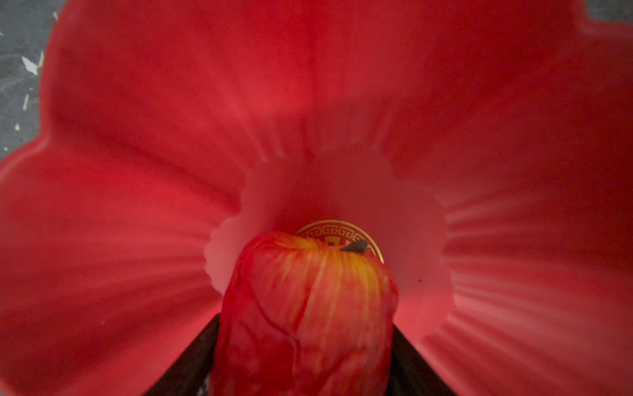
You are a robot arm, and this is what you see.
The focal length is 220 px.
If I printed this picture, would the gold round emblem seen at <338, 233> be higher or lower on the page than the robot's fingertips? The gold round emblem seen at <338, 233> is higher in the picture.
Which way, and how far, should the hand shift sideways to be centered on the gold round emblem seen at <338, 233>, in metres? Roughly 0.020 metres to the right.
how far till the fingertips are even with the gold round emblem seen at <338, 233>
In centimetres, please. About 3.5 centimetres along the axis.
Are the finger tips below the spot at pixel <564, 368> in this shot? No.
